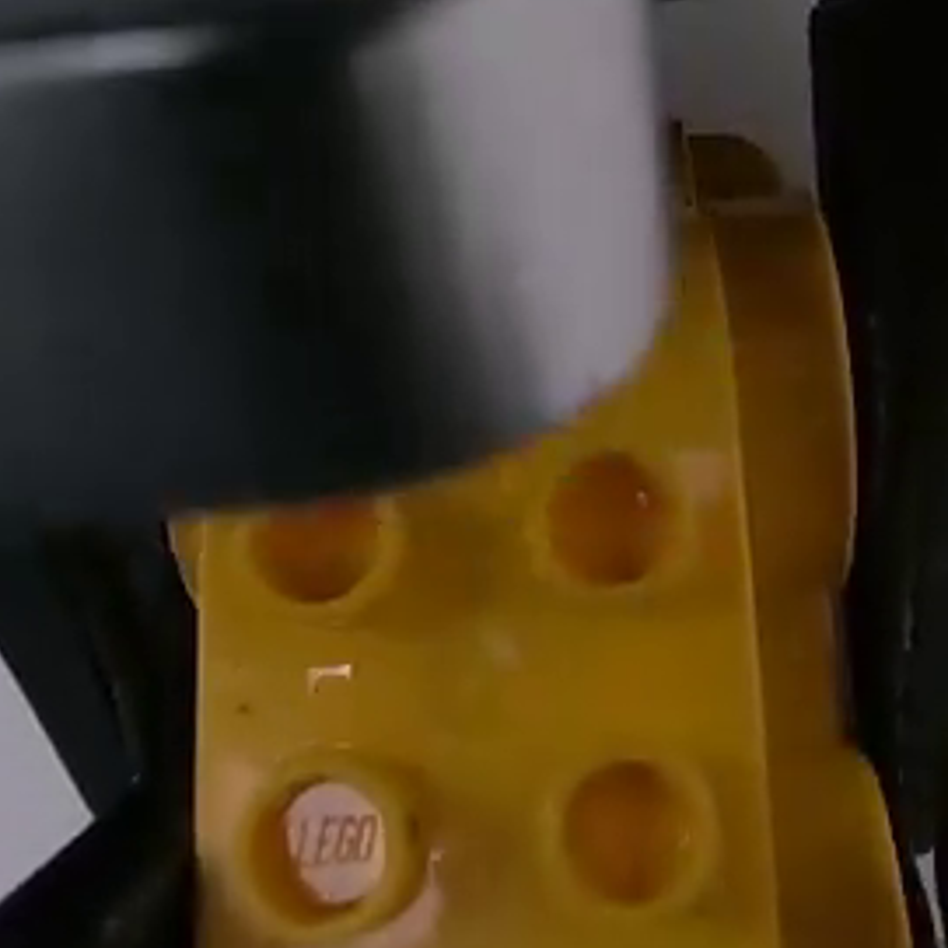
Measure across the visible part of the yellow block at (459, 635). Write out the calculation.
Physical size ~ 4.2 cm
Endpoints: (201, 644), (837, 623)
Size in the image = sqrt((837 - 201)**2 + (644 - 623)**2) = 636 px
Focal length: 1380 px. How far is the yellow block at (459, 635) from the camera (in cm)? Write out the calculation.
Depth = focal length * physical size / size in the image = 1380 * 4.2 / 636 = 9.1 cm
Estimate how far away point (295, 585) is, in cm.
8.7
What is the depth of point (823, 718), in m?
0.093
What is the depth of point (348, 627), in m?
0.086
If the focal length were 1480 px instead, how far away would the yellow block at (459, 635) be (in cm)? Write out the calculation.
Depth = focal length * physical size / size in the image = 1480 * 4.2 / 636 = 9.8 cm
